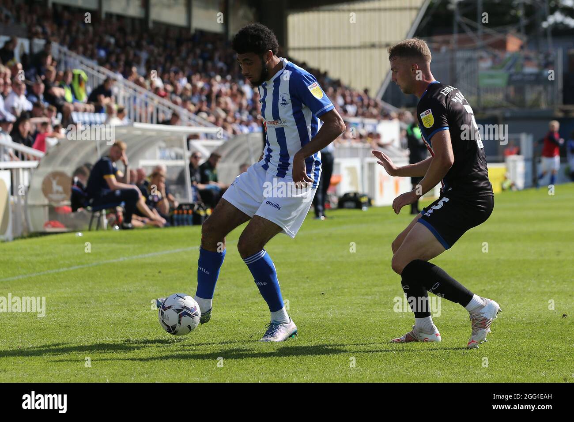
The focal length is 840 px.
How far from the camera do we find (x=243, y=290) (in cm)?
838

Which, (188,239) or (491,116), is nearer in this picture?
(188,239)

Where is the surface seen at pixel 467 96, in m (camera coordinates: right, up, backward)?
(10.54, 6.68, -48.91)

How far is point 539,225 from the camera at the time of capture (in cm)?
1594

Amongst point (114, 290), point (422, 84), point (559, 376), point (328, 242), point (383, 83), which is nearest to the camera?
point (559, 376)

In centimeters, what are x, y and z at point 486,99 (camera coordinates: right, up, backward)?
(1148, 642, -4831)

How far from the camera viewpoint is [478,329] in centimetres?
551

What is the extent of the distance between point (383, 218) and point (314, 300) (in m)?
10.4

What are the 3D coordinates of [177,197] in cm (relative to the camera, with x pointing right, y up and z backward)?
(-227, 28, -1745)

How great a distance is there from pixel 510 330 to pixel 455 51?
143ft

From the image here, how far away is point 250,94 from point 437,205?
2650 cm

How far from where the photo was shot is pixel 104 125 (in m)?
15.6

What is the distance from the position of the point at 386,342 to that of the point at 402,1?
40.4m

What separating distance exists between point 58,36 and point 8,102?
21.3 ft

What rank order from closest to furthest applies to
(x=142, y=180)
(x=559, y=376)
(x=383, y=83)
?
1. (x=559, y=376)
2. (x=142, y=180)
3. (x=383, y=83)

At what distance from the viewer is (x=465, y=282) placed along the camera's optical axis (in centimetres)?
880

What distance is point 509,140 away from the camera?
38.5 m

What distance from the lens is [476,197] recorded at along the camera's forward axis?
5.54m

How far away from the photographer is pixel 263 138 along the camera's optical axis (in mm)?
13633

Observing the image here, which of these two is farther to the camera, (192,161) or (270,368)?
(192,161)

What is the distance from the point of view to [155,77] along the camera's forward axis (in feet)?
85.4

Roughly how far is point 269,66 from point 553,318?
119 inches

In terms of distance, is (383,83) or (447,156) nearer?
(447,156)
